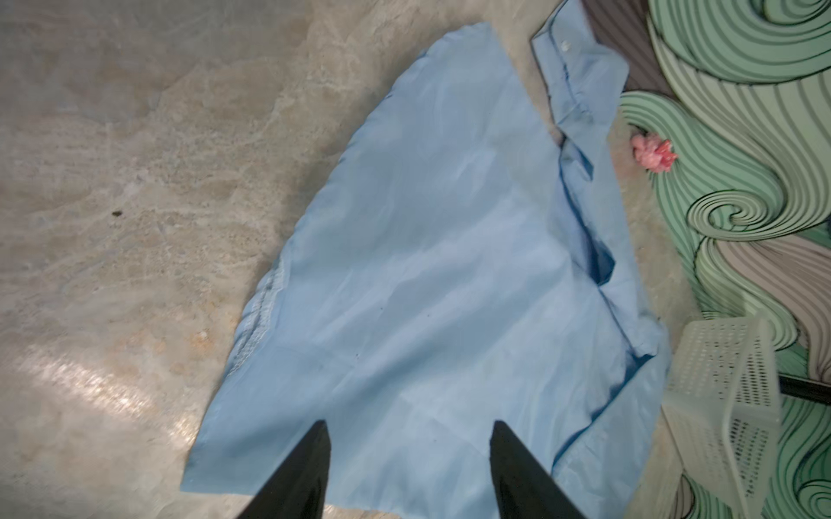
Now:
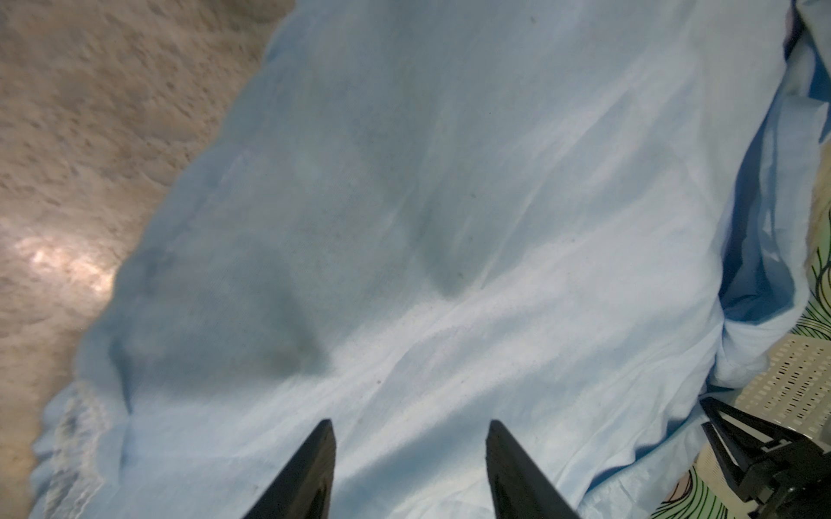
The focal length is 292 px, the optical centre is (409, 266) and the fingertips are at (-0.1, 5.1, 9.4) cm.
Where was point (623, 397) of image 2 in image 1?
[551, 353]
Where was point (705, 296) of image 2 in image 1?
[564, 261]
